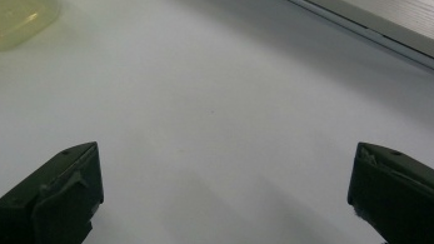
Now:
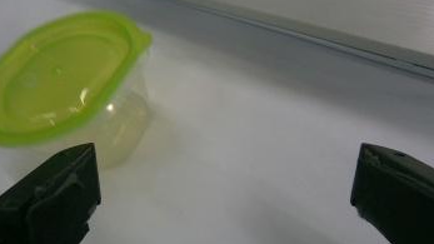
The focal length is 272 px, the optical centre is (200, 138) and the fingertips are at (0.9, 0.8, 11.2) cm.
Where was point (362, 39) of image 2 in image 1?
[339, 2]
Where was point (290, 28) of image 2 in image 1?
out of view
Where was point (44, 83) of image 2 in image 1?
out of view
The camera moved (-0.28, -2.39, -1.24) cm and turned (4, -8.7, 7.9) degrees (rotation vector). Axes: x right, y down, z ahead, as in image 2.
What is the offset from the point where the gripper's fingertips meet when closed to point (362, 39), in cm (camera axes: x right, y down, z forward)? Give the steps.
Same point in image 1: (339, 2)
Lens distortion: small
Without the rotation = (339, 2) rotated by (-4, 8.7, -7.9) degrees = (369, -7)
Parallax in y = -7 - 39 = -46 px
Pixels from centre = -7 - 138 = -145 px
Depth = (focal length * move down - pixels from centre * move ahead) / parallax = (272 * (-2.39) - (-145) * (-1.24)) / (-46) = (-650.08 - 179.8) / (-46) = -829.88 / (-46) = 18.0 cm
Right of the camera = (x - centre x) * depth / focal length = (362 - 200) * 18.0 / 272 = 10.7 cm
Down from the camera = (y - centre y) * depth / focal length = (39 - 138) * 18.0 / 272 = -6.6 cm
From the fingertips = (right, down, depth) - fingertips = (10.7, -6.6, 18.0) - (0.9, 0.8, 11.2) = (9.8, -7.4, 6.8) cm
If I closed now, would that point be between the fingertips? no
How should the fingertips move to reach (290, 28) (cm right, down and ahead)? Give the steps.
Same point in image 1: out of view, so can't triangulate
Depth ~ 20.3 cm
Right of the camera = (x - centre x) * depth / focal length = (290 - 200) * 20.3 / 272 = 6.7 cm
Down from the camera = (y - centre y) * depth / focal length = (28 - 138) * 20.3 / 272 = -8.2 cm
From the fingertips = (right, down, depth) - fingertips = (6.7, -8.2, 20.3) - (0.9, 0.8, 11.2) = (5.8, -9.0, 9.1) cm
If I closed now, would that point be between the fingertips? no
